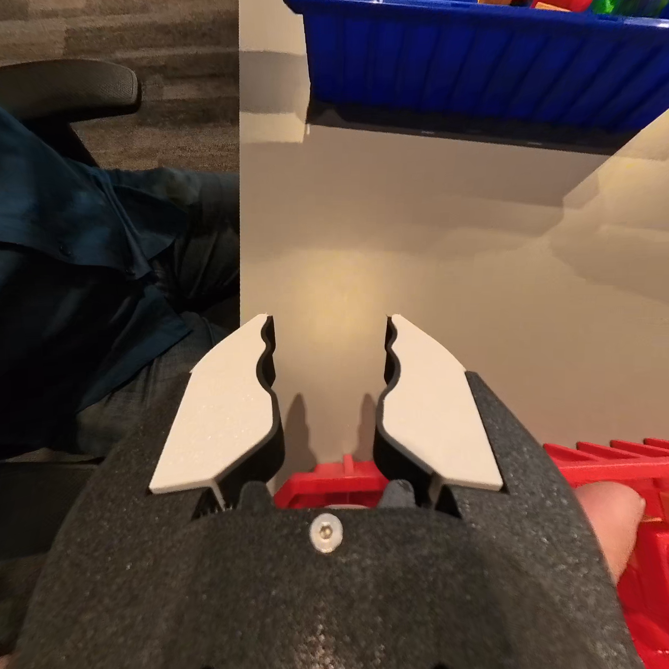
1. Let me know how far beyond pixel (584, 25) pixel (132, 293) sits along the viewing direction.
18.9 centimeters
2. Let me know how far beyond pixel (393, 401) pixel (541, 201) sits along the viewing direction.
23.2 centimeters
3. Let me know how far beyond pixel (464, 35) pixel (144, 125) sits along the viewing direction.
102.8 centimeters
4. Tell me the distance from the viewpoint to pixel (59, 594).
4.6 centimeters
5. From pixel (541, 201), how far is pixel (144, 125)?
166.9 centimeters
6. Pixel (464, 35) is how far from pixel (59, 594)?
40.6 centimeters
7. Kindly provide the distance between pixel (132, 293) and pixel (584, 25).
57.1 centimeters
